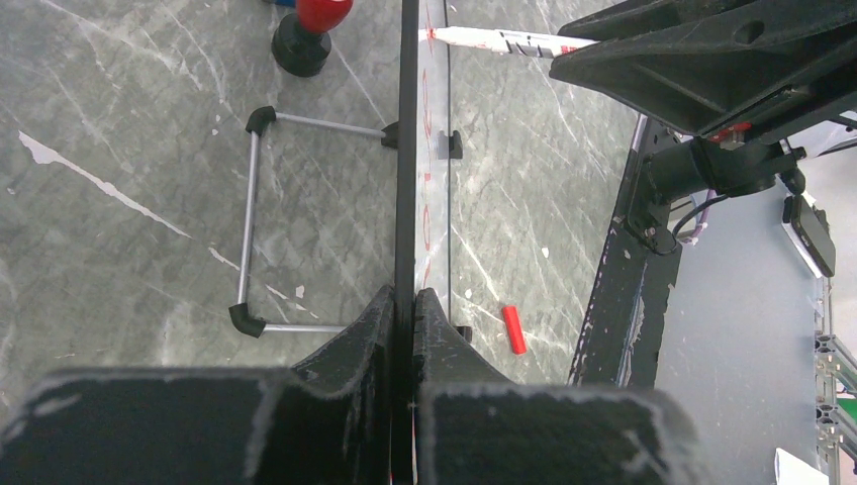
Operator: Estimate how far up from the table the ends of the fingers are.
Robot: 16.5 cm
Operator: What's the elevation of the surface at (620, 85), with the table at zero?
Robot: 19.1 cm
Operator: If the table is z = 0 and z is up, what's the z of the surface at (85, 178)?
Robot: 0.0 cm
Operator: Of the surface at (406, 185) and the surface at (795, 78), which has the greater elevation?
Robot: The surface at (795, 78)
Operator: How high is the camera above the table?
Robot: 29.5 cm
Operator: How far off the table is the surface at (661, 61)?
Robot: 21.1 cm
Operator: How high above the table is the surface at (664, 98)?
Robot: 20.1 cm
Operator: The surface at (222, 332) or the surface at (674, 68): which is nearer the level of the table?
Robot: The surface at (222, 332)
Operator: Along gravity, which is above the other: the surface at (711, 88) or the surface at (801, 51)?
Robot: The surface at (801, 51)
